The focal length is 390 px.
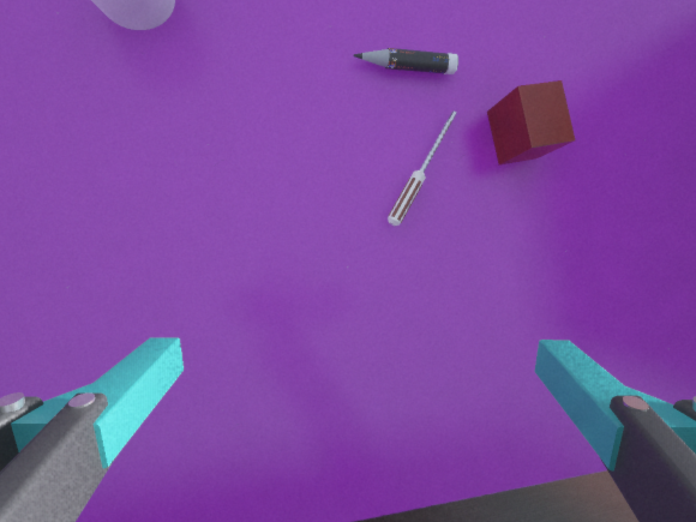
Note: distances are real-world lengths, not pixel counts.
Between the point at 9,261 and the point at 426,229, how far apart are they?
346 mm

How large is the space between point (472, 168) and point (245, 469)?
34.2cm

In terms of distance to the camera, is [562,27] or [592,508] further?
[592,508]

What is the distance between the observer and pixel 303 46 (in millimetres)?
355

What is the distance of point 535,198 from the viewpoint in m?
0.386

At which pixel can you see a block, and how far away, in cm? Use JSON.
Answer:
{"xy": [531, 123], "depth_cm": 32.7}

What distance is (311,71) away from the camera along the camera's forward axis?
0.355 m

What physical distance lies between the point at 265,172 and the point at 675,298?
44.8cm

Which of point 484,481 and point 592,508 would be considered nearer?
point 484,481

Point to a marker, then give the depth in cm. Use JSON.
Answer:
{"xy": [413, 60], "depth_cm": 35.3}

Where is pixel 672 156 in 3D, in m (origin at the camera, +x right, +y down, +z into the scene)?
(0.361, -0.117, 0.415)

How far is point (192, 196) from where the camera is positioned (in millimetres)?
335

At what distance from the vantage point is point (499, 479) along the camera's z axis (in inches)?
14.51

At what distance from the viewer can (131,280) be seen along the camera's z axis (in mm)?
325

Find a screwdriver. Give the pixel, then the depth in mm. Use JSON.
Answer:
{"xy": [415, 181], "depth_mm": 353}

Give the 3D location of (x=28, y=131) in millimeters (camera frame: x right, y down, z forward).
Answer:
(-257, -105, 317)

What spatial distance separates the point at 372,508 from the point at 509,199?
1.036ft

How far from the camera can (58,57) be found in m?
0.322

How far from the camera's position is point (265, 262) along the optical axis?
0.342 metres

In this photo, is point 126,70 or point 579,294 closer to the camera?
point 126,70
